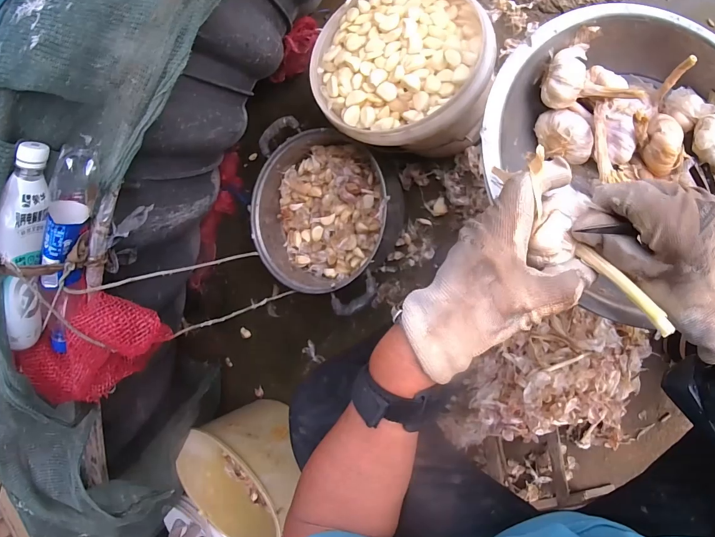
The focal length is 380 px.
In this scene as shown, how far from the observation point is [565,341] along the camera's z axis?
0.54 m

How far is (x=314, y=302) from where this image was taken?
0.86m

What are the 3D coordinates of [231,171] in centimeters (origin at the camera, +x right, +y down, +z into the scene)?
(-31.6, -23.3, 88.3)

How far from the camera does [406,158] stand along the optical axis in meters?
0.71

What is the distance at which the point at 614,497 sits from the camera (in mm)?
303

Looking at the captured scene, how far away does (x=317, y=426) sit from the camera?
0.31 metres

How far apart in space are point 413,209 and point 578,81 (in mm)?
450

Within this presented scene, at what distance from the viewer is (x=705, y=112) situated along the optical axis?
23.4 centimetres

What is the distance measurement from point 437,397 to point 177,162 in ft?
1.51

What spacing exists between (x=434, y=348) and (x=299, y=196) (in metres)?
0.57

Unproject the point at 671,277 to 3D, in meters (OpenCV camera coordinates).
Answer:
(0.164, 0.001, 0.153)

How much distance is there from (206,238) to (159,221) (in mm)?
412

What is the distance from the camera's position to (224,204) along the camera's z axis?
0.91 meters

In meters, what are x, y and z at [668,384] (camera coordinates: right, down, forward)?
(0.213, 0.080, 0.193)

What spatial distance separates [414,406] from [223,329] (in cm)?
88.1

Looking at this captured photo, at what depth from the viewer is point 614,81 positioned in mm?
278

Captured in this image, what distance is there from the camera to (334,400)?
322mm

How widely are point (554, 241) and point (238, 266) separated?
2.754 feet
